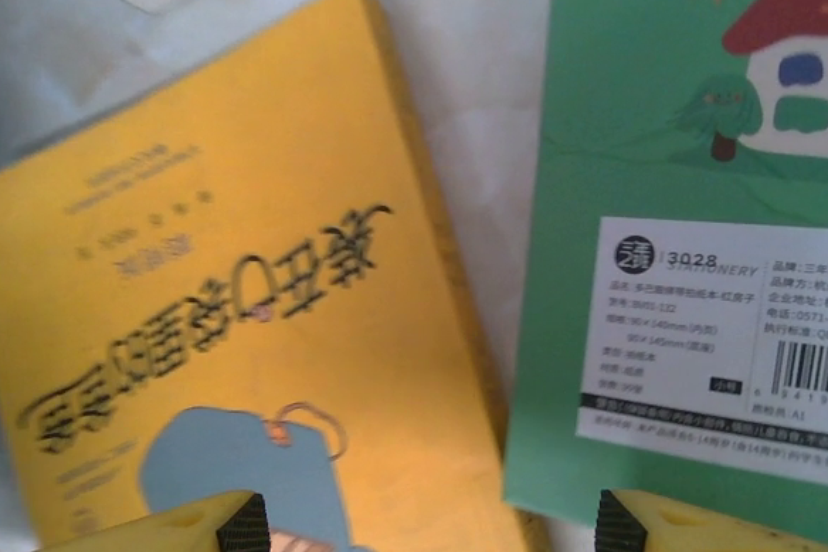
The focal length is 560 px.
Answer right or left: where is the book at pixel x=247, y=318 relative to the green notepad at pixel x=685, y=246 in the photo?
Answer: left
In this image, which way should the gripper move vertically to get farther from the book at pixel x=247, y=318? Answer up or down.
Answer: down
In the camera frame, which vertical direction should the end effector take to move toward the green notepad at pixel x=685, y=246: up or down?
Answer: up
